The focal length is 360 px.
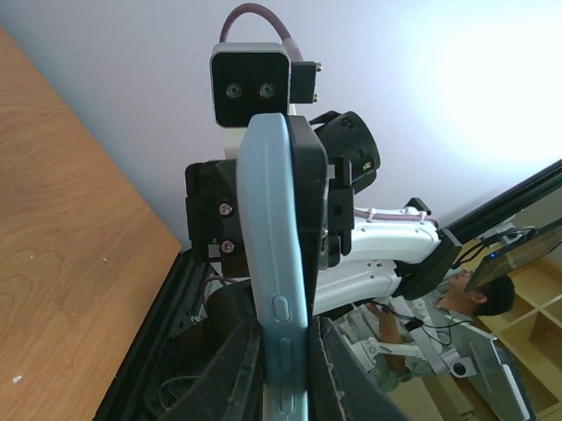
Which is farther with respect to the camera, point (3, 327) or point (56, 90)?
point (56, 90)

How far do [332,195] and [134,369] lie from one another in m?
0.334

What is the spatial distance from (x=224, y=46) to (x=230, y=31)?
0.521 metres

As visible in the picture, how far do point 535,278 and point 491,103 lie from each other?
4080mm

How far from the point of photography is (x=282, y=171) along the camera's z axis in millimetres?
79

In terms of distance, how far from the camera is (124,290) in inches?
19.14

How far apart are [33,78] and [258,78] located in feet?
1.895

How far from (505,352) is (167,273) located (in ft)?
1.865

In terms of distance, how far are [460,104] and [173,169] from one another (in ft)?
1.903

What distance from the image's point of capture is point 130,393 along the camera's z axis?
38.8 centimetres

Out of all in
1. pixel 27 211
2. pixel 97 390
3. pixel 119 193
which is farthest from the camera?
pixel 119 193

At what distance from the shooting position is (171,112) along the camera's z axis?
68.8cm

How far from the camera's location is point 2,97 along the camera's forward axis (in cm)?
48.7

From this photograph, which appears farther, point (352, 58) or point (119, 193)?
point (352, 58)

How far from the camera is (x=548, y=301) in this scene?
144.67 inches

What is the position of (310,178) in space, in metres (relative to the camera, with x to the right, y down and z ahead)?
(0.007, -0.008, 0.087)

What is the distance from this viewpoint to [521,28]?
0.661 metres

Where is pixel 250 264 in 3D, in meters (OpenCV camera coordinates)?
(-0.007, 0.012, 0.082)

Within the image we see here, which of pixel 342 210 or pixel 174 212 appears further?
pixel 174 212

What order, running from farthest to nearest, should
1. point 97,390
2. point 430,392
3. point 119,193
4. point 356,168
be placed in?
point 430,392 > point 119,193 > point 97,390 > point 356,168

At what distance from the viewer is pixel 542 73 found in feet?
2.257

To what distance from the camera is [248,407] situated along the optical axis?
63mm

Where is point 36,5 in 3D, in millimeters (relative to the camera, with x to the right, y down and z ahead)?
(-430, -362, 626)
